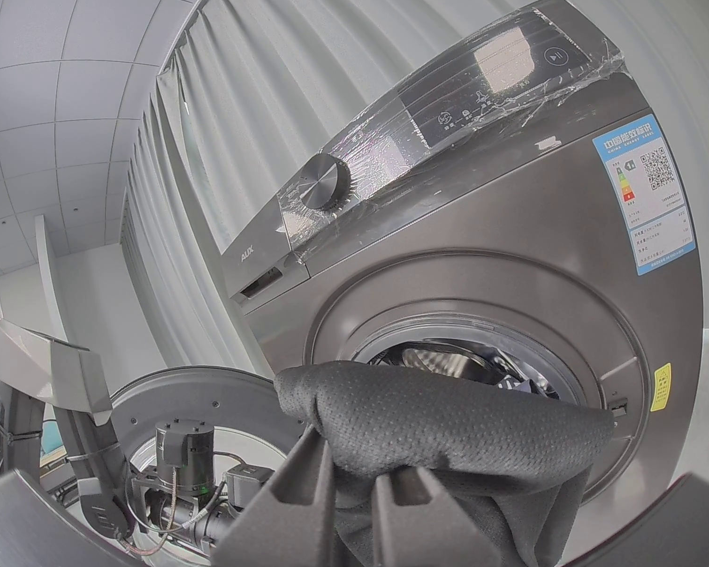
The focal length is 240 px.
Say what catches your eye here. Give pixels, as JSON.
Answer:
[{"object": "black garment", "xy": [442, 422]}]

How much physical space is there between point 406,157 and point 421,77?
0.08 metres

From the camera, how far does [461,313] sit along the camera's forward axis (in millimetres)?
226

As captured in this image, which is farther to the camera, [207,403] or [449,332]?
[207,403]

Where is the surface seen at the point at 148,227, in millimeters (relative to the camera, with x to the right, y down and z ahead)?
(-1724, -474, 1627)

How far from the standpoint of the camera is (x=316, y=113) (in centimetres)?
83.2

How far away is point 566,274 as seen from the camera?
159mm

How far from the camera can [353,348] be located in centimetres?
31.3

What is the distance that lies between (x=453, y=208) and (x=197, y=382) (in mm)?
378

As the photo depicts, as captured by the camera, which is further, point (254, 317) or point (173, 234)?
point (173, 234)

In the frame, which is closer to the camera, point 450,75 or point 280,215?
point 450,75

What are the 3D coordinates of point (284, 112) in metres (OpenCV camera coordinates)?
(-0.287, -0.706, 0.856)

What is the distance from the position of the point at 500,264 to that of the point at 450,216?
5.9 centimetres

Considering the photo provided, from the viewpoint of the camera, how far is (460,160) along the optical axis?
17.4 cm

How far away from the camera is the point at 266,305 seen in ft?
1.23

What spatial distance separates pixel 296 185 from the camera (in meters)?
0.28

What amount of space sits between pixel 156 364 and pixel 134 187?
101.23 inches

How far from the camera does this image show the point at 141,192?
5.287ft
